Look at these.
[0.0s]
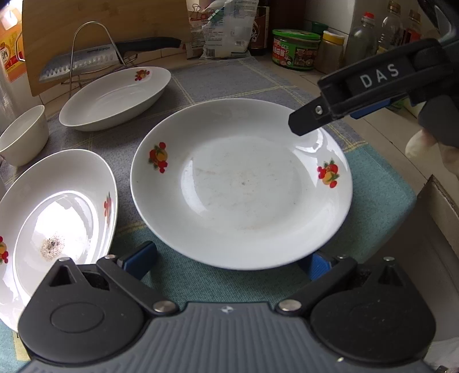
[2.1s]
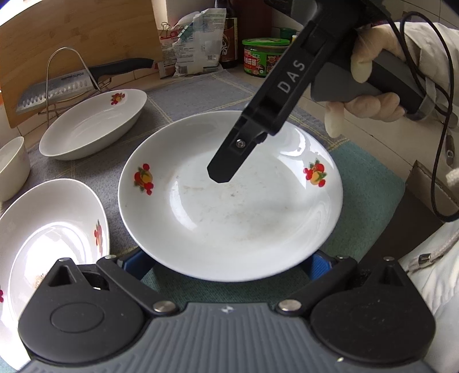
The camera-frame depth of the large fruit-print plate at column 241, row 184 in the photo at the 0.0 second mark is 7.0 inches.
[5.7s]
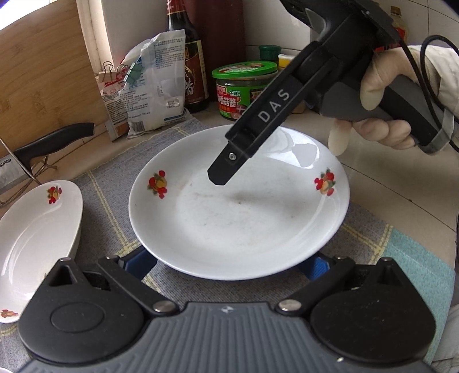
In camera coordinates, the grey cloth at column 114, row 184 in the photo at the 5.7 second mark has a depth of 9.0 inches.
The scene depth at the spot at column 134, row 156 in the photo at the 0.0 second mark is 6.2 inches.
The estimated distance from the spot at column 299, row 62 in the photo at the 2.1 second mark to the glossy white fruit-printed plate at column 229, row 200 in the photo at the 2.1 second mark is 4.6 inches.
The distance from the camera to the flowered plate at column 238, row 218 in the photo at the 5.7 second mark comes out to 6.4 inches.
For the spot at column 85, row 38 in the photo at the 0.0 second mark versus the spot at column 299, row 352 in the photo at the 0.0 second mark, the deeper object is the spot at column 85, row 38 in the photo at the 0.0 second mark.
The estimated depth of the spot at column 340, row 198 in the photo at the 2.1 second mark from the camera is 5.6 inches.
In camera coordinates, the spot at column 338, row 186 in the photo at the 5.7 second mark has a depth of 5.6 inches.
